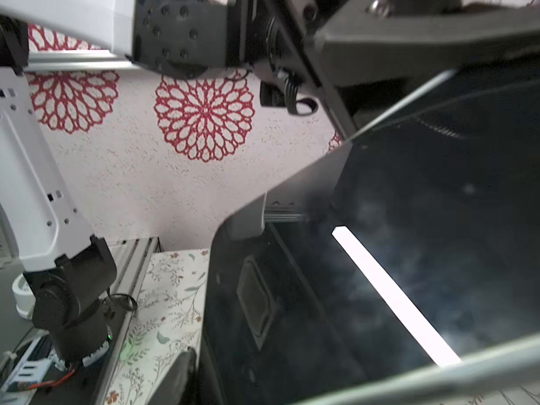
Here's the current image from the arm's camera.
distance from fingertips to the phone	7 centimeters
